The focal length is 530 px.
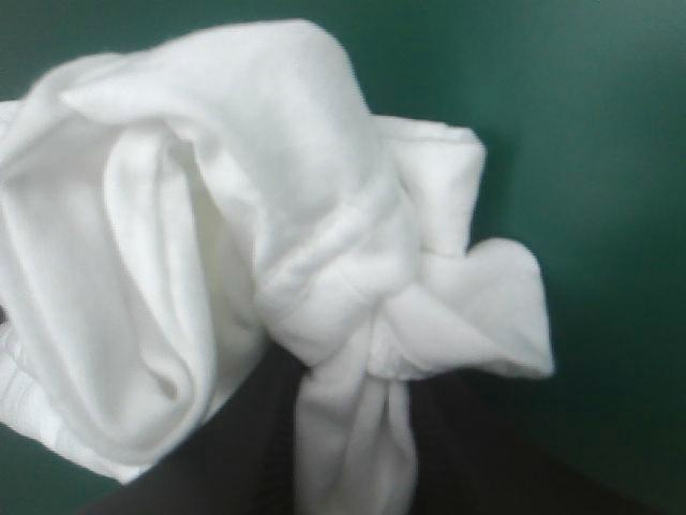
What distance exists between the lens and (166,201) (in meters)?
0.101

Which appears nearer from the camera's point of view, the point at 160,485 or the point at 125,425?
the point at 160,485

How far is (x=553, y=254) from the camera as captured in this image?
0.096 metres

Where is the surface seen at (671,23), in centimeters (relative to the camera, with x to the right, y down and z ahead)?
(4.9, -3.1, 7.9)

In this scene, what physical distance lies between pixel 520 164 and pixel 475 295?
0.025 metres

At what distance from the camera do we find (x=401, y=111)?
0.354ft

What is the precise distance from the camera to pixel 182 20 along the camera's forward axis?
13.6 centimetres

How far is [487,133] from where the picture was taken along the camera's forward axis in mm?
99

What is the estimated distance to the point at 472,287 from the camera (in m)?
0.094

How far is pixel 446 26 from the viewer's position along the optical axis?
99mm

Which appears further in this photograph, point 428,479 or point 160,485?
point 428,479

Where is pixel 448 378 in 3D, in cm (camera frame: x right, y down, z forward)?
(1.9, 2.6, 9.5)

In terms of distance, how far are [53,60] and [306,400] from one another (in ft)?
0.459

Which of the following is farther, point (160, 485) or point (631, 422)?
point (631, 422)

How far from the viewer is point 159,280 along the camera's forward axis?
10.2cm

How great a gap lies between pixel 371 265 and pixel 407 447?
0.036 m

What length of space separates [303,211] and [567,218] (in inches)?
1.83
